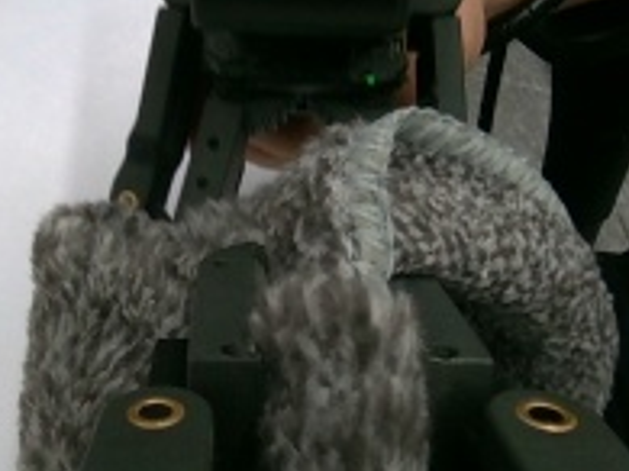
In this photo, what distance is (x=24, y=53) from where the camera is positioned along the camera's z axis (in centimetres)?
37.1

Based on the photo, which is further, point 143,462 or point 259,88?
point 259,88

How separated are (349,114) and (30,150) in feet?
0.712

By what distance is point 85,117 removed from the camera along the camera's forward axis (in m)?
0.348

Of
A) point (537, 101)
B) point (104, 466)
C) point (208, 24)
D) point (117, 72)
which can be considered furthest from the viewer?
point (537, 101)

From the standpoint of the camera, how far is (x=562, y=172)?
52.7 centimetres

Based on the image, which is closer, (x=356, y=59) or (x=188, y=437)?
(x=188, y=437)

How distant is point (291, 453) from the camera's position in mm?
70

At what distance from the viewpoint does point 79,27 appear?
38.5 cm

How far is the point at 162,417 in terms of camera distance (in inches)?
2.77

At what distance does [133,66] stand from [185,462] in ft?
1.119

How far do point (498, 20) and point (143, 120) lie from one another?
0.590 ft

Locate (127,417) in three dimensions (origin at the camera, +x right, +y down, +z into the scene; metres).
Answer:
(-0.019, 0.018, 0.068)

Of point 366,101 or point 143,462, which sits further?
point 366,101

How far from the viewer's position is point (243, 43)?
0.545 feet

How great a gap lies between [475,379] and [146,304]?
0.147 feet

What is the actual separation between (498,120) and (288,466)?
1.287 metres

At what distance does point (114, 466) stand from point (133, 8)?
0.380 m

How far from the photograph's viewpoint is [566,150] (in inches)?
19.94

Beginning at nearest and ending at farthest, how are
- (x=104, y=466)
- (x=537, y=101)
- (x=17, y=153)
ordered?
(x=104, y=466) < (x=17, y=153) < (x=537, y=101)

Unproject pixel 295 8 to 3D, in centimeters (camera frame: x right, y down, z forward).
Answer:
(-0.4, -4.8, 14.9)

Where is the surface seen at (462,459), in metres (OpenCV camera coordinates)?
(0.016, 0.024, 0.077)

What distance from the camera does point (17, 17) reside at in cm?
38.6
